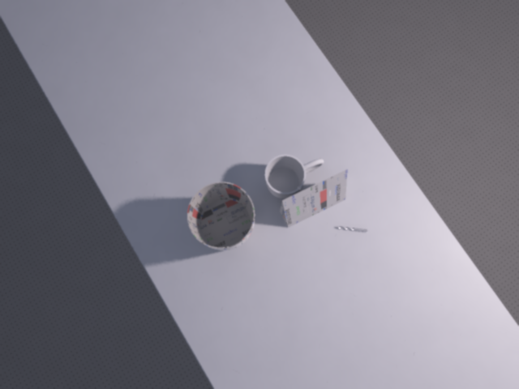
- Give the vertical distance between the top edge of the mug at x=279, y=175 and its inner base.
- 0.060 m
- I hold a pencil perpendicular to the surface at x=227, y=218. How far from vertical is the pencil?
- 0 deg
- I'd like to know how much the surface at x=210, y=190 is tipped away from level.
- 88 deg
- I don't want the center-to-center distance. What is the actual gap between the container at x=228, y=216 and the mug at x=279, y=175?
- 0.044 m
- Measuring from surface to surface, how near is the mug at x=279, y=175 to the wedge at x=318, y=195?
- 0.010 m
